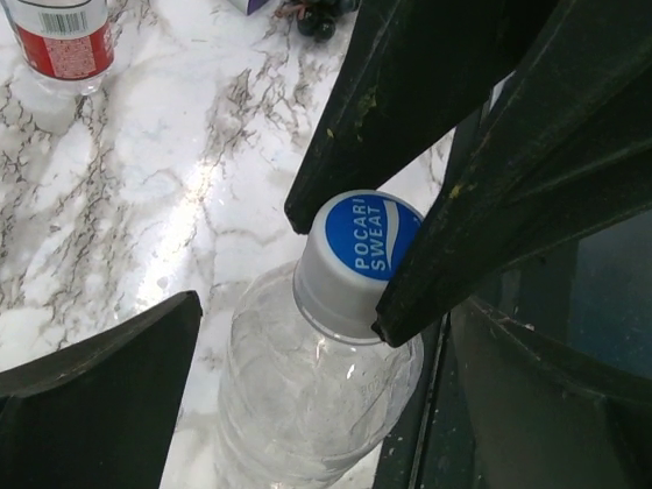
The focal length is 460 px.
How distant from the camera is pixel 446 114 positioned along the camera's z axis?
4.39 inches

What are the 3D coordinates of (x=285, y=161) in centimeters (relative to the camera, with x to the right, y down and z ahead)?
(-3.4, -7.1, 39.2)

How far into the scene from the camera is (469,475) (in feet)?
1.161

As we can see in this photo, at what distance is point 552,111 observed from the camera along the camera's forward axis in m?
0.066

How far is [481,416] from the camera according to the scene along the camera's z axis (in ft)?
0.377

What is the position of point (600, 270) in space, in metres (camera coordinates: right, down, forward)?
(0.288, 0.028, 0.465)

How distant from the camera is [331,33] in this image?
0.433 meters

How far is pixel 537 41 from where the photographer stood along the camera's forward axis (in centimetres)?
6.7

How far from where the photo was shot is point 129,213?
0.338 m

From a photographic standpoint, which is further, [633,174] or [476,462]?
[476,462]

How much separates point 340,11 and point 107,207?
274mm

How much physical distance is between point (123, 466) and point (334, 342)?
53mm

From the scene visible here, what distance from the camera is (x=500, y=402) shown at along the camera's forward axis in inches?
3.98

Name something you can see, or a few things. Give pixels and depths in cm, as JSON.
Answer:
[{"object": "white marbled counter", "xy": [143, 193], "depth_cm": 34.6}]

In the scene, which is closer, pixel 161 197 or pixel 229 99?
pixel 161 197

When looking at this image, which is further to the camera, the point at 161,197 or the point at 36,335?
the point at 161,197

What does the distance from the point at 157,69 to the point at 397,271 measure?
364 millimetres

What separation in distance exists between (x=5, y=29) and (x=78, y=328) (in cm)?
23.9
